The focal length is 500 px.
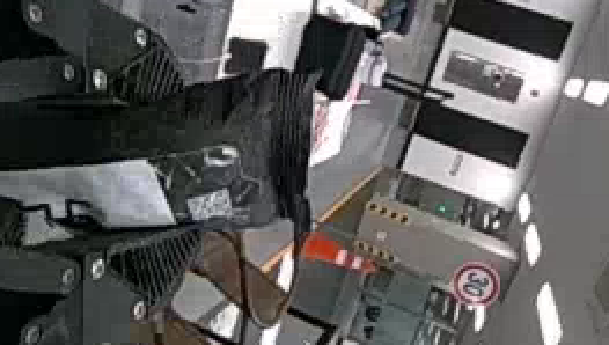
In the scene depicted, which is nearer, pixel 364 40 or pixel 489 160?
pixel 364 40

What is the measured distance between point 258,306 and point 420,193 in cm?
812.8

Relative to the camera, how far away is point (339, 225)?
22.728 feet

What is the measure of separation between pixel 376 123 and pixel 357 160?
30.44 inches

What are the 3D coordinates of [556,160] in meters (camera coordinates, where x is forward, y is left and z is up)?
(7.457, -3.958, 0.183)

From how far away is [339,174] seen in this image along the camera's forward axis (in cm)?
609.4

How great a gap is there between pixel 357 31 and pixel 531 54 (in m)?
8.780

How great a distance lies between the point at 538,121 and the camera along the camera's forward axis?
909.8 centimetres

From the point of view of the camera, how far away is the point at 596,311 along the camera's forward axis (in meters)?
3.801

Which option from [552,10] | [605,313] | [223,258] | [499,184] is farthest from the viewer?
[499,184]

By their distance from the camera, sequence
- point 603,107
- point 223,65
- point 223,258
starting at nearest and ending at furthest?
1. point 223,65
2. point 223,258
3. point 603,107

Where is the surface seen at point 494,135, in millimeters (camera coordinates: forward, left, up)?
(9457, -3718, 727)

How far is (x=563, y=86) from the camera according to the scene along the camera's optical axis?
8.818m

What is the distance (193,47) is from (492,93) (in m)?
8.273

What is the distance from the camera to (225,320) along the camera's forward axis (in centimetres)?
384.6

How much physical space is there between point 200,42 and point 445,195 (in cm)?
822.4

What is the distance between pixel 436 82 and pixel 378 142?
8.604 ft

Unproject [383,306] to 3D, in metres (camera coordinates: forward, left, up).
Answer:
(10.992, -1.763, -2.987)

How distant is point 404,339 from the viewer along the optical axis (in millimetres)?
10937

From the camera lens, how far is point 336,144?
6.888ft

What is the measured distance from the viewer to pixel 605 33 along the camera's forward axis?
7.316 meters

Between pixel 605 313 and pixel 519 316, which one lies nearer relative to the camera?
pixel 605 313

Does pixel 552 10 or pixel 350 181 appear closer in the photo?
pixel 350 181
